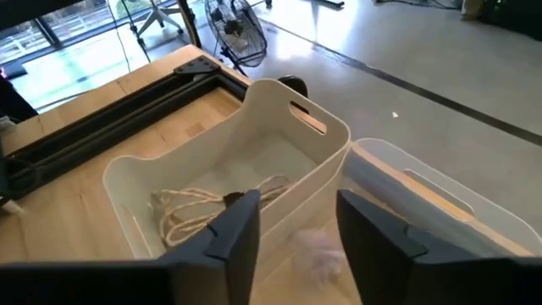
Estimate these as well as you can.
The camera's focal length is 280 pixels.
> Does the TCP fall short of the white bin @ (264, 144) after 60 cm along its heading?
no
> Test item: indicate whether the white bin @ (264, 144) is located left or right of the gripper.
left
